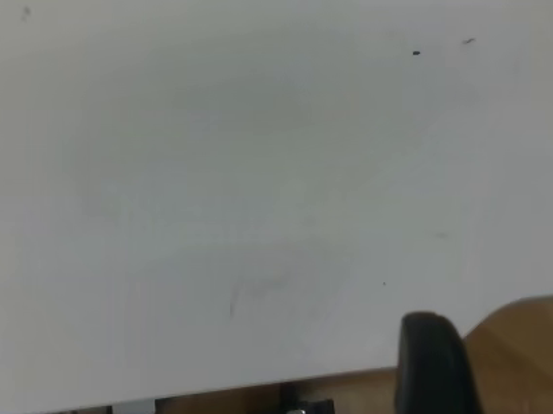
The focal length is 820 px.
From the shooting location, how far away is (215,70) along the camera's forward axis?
0.430 metres

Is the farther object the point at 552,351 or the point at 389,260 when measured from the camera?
the point at 552,351

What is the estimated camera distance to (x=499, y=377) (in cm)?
105.8

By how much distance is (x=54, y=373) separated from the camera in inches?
15.61

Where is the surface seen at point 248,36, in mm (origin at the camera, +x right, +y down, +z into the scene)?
(-15, -90, 434)

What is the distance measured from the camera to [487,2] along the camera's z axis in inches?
17.16

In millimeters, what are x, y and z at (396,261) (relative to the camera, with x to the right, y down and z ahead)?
(59, 27, 406)

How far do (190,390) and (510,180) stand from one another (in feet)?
0.618

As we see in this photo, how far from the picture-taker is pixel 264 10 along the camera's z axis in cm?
43.8

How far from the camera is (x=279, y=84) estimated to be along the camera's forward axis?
1.405 ft

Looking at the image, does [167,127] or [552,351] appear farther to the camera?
[552,351]

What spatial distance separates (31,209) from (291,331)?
0.471ft

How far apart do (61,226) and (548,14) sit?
27.5cm

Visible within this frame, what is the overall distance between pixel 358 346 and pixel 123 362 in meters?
0.113

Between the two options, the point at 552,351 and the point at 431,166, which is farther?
the point at 552,351

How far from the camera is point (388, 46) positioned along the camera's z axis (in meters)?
0.432

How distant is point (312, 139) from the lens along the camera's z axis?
421 mm

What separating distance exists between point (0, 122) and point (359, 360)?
0.218 metres

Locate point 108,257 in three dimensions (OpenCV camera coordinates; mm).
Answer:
(-83, 25, 409)

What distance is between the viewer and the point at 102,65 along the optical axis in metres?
0.432

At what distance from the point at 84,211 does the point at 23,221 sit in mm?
30
